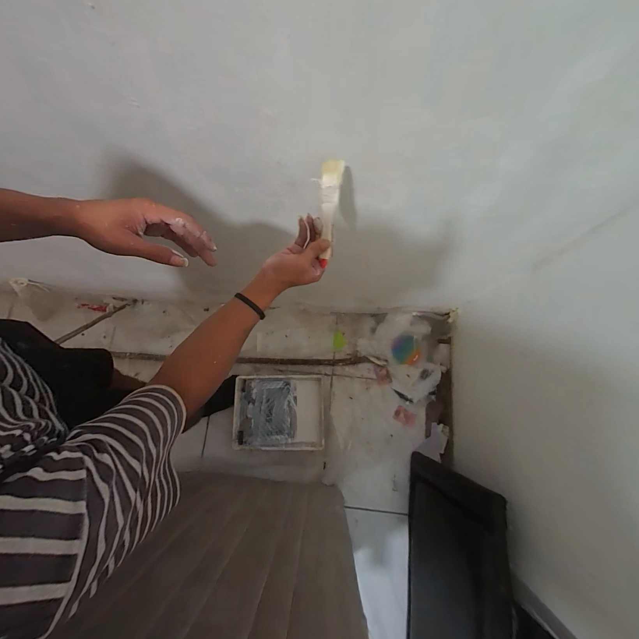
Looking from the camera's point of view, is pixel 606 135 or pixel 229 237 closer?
pixel 606 135

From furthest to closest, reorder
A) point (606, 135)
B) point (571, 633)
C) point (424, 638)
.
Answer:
point (424, 638)
point (571, 633)
point (606, 135)

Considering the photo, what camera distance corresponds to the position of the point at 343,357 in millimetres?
1164

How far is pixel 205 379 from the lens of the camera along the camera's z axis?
0.404 meters

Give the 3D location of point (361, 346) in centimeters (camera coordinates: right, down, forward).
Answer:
(18.1, 11.8, 117.5)

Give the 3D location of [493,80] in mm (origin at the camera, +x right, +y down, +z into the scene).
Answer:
(205, -281, 323)

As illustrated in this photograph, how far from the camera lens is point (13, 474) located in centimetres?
17.7

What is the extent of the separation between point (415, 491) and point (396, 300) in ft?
2.298

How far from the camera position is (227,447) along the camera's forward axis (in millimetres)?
1041

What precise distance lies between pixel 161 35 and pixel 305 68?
0.512 ft

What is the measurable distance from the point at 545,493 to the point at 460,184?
898mm

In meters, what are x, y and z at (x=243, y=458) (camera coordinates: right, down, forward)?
(-0.281, 0.516, 1.016)

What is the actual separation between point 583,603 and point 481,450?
0.428 m

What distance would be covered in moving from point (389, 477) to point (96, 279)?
1.307 metres

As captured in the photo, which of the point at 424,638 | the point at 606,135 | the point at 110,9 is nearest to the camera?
the point at 110,9

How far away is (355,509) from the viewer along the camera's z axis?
1.046 metres

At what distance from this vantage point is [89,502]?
195 millimetres

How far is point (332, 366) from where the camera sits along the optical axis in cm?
117.1

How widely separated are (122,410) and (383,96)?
0.484m

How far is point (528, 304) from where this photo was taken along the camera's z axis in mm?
838

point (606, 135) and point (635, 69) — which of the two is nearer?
point (635, 69)

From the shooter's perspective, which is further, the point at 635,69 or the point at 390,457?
the point at 390,457

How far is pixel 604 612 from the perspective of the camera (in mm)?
537
